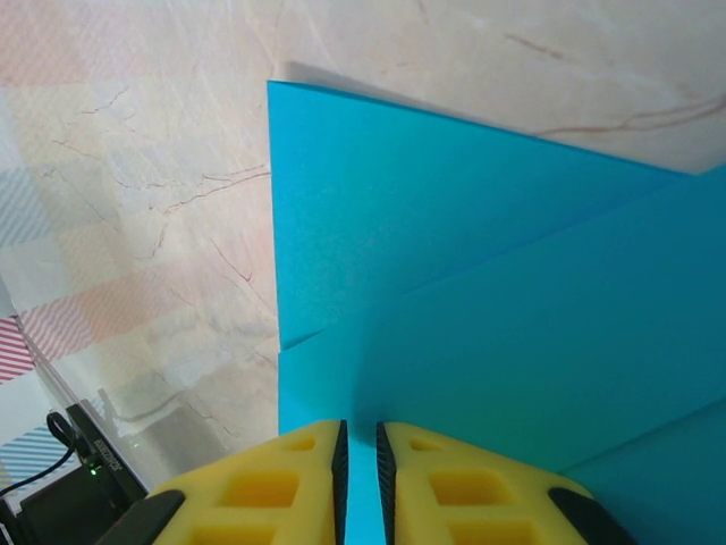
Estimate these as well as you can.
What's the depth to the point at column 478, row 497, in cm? 7.0
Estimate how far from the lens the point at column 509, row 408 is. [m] 0.065
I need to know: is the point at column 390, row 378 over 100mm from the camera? No.
